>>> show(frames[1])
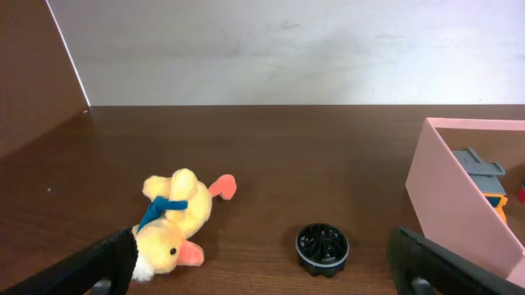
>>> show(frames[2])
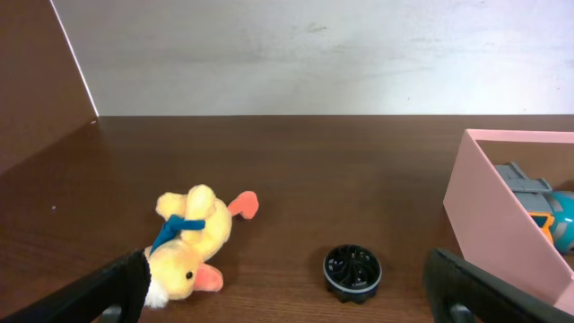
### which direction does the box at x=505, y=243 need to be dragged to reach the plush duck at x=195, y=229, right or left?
left

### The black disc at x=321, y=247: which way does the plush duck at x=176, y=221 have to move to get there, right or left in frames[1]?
right

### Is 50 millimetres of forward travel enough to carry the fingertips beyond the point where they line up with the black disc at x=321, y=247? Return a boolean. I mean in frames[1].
False

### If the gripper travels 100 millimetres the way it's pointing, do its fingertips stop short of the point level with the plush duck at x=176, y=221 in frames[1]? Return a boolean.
True

